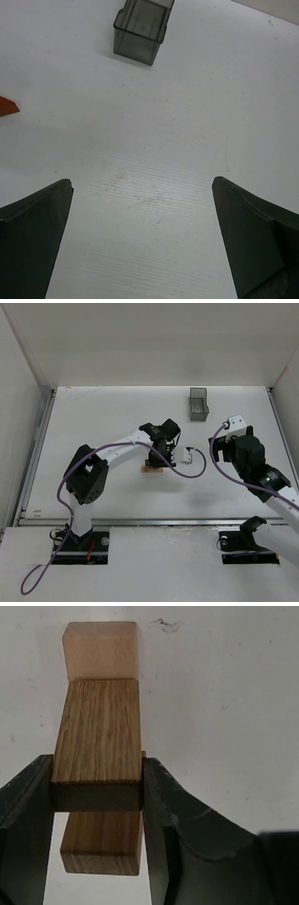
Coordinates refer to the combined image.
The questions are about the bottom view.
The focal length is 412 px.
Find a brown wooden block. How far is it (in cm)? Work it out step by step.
Location: (100, 730)
Edges: (57, 745), (140, 745)
Span in pixels = 140 - 57 = 83 px
Physical span ≈ 2.8 cm
Distance from the camera = focal length * physical span / span in pixels = 412 * 2.8 / 83 = 13.9 cm
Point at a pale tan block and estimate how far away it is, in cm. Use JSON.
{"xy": [102, 649], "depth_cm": 16.9}
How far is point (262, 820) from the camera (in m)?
0.24
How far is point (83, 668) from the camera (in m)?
0.17
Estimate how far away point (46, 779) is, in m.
0.13
